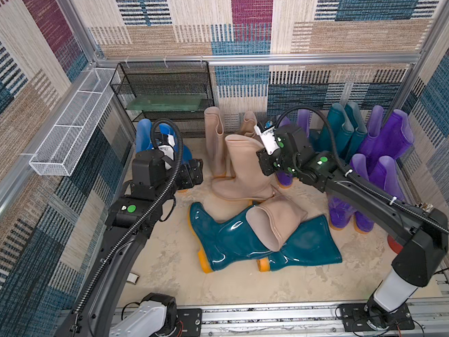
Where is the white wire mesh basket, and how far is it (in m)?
(58, 152), 0.719 m
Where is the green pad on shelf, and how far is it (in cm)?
(139, 102), 99.7 cm
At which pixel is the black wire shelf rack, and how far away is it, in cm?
(182, 94), 111.2 cm
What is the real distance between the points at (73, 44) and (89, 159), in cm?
38.6
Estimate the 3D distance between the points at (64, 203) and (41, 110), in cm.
28.2
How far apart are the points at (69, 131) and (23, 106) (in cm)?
12.9
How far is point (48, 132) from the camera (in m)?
0.696
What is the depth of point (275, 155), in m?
0.678
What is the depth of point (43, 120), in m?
0.723
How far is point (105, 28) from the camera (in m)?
0.874
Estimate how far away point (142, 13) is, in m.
0.838
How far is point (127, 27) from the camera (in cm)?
87.2
